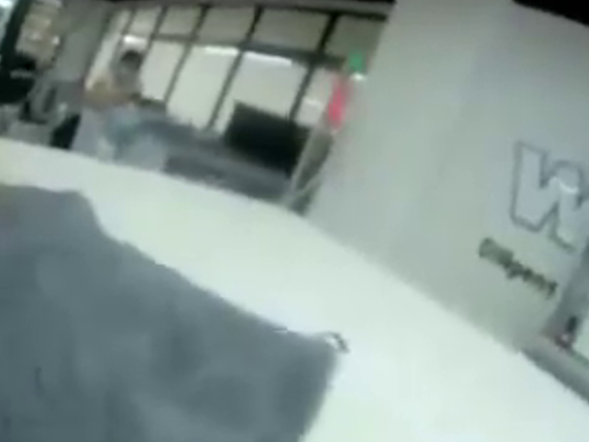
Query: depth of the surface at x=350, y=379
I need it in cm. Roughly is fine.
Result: Estimated at 33 cm.
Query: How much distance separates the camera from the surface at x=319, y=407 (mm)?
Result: Estimated at 257 mm.
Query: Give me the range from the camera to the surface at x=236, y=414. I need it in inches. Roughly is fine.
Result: It's about 8 in away.
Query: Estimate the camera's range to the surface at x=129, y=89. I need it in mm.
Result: Maybe 3004 mm.
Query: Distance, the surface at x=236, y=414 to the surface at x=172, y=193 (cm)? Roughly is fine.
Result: About 57 cm.
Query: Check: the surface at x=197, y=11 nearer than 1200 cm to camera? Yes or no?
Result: Yes.
